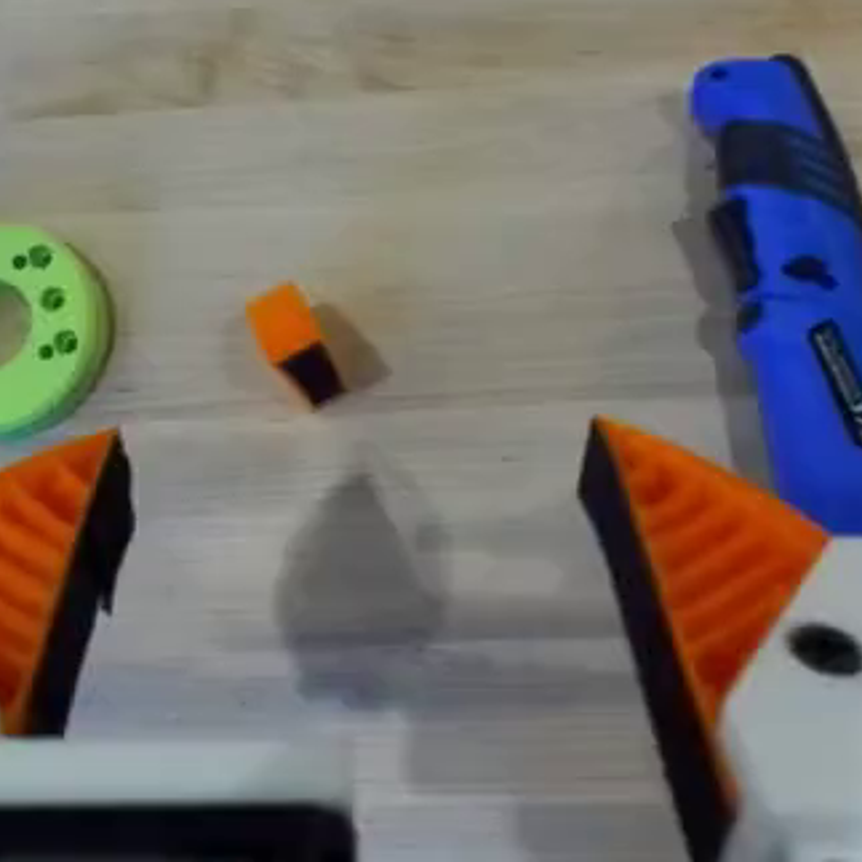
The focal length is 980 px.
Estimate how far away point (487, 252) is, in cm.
39.9
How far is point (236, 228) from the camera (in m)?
0.412
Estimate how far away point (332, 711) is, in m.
0.373
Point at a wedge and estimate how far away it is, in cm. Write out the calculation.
Position in the image: (297, 340)
Edge pixels: (264, 362), (324, 332)
Size in the image = √((324 - 264)² + (362 - 332)²) = 67 px
Actual size ≈ 2.2 cm
Depth = focal length · actual size / size in the image = 980 · 2.2 / 67 = 32.2 cm
